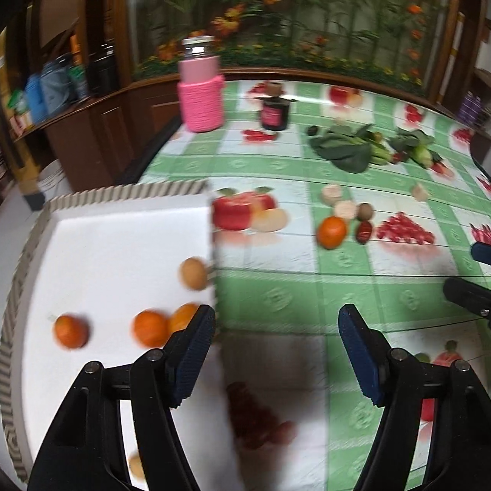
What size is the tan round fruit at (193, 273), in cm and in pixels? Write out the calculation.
Real size ≈ 2.7 cm
Opposite edges: (193, 257), (193, 289)
Size in pixels = 289 - 257 = 32 px
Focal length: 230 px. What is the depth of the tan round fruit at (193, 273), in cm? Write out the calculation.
Depth = focal length * real size / size in pixels = 230 * 2.7 / 32 = 19.4 cm
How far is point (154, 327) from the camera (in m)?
0.15
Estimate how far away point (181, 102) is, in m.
0.33
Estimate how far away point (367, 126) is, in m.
0.38
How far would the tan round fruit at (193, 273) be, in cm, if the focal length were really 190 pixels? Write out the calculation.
Depth = focal length * real size / size in pixels = 190 * 2.7 / 32 = 16.0 cm
